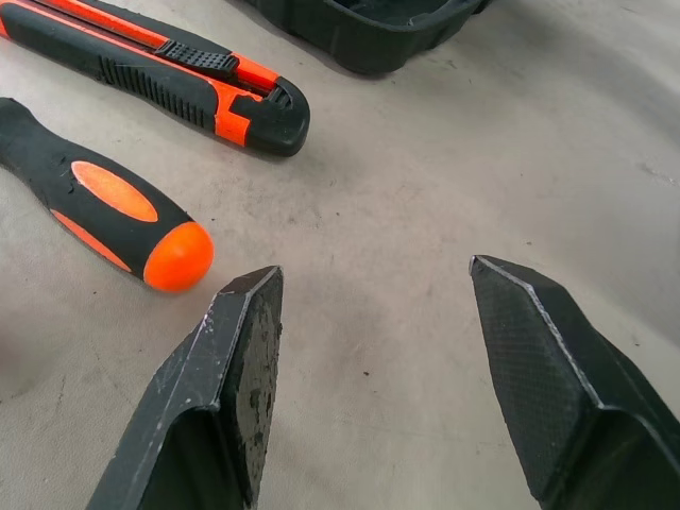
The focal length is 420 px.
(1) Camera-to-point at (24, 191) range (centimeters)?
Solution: 12.2
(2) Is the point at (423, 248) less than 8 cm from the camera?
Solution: no
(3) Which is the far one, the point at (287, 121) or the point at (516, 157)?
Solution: point at (516, 157)
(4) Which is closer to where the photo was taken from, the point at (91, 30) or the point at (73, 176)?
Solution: point at (73, 176)
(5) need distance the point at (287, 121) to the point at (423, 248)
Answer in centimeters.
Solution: 7.1
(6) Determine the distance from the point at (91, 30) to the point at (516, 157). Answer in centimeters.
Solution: 19.2
